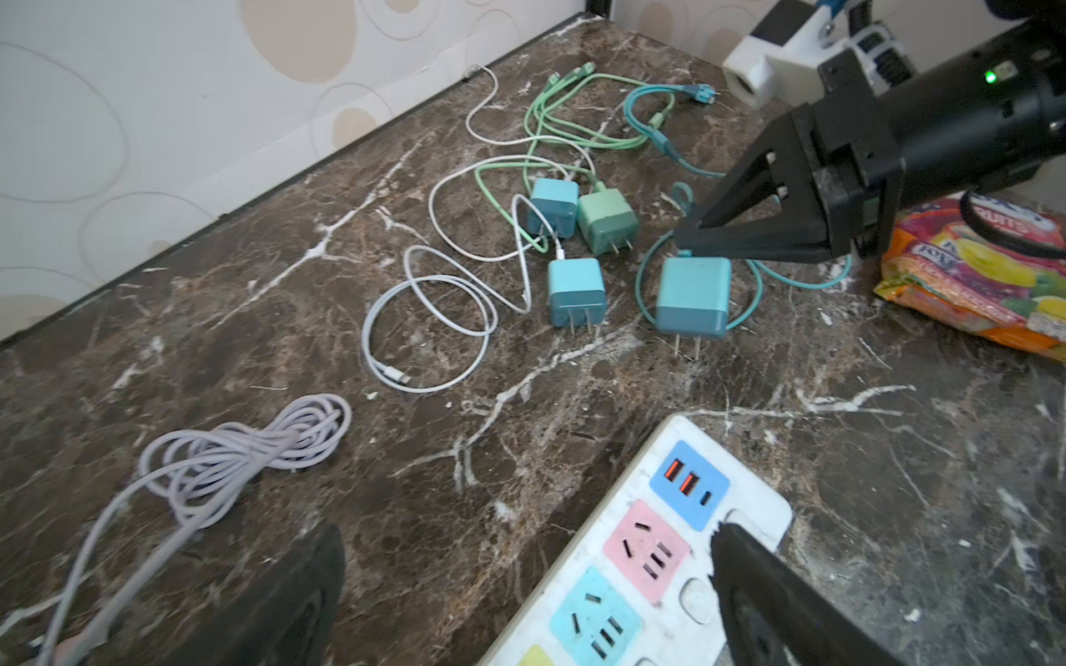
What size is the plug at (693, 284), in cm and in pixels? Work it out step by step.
True size ≈ 4.7 cm
Endpoints: (689, 335), (696, 257)
Apparent size = √((696 − 689)² + (335 − 257)²) = 78 px
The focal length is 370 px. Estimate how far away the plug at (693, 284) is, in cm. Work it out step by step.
Distance = focal length × true size ÷ apparent size = 370 × 4.7 ÷ 78 = 22.3 cm
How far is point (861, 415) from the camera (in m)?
0.256
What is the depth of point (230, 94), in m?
0.344
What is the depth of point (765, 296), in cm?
30.3
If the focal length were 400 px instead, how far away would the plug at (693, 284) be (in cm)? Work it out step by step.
Distance = focal length × true size ÷ apparent size = 400 × 4.7 ÷ 78 = 24.1 cm
